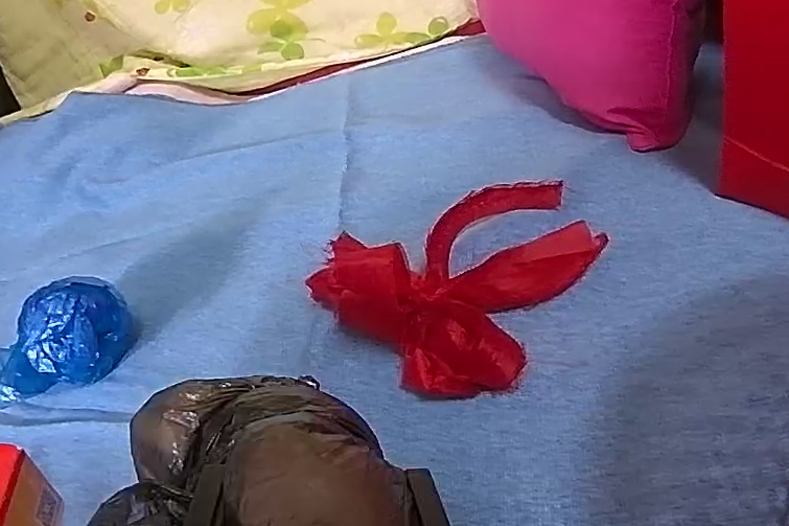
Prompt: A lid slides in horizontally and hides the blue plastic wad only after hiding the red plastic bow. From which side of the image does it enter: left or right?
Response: right

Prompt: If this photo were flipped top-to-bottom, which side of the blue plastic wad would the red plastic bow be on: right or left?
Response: right

